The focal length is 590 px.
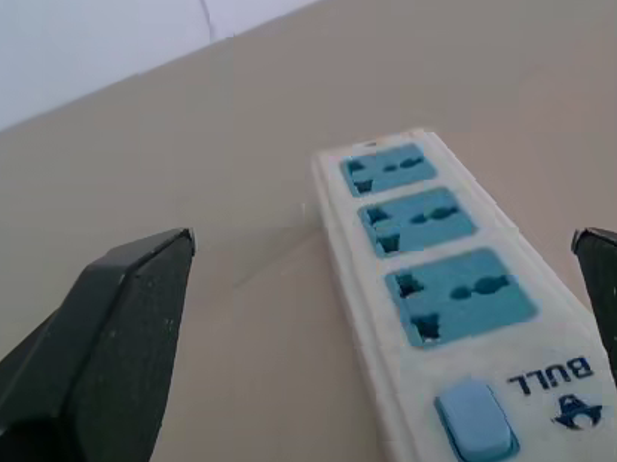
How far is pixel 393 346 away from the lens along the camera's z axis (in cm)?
15.0

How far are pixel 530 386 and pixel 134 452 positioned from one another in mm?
88

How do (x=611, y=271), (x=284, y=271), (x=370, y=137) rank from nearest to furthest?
(x=611, y=271) → (x=284, y=271) → (x=370, y=137)

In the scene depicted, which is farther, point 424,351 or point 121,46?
point 121,46

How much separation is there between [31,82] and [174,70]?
0.443 feet

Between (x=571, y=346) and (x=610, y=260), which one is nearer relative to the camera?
(x=610, y=260)

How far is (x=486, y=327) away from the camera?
0.481 ft

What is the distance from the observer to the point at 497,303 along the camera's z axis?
0.153m

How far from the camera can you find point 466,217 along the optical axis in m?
0.191

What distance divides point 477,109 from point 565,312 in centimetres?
21.8

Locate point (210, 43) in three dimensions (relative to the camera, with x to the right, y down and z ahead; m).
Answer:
(-0.108, -0.207, 0.643)

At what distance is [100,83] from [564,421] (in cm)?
56.6

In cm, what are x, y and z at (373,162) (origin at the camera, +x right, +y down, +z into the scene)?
(2.6, -2.8, 23.4)

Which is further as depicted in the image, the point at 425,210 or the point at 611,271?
the point at 425,210

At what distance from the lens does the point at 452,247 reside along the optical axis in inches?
7.05

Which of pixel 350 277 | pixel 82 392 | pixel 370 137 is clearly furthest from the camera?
pixel 370 137

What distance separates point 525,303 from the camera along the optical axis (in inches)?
5.91

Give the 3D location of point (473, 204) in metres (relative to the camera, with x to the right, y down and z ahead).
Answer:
(0.056, -0.009, 0.196)

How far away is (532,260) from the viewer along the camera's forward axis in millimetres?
165

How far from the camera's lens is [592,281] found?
98 millimetres

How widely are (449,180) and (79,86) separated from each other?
0.471 m

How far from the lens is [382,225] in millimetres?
197
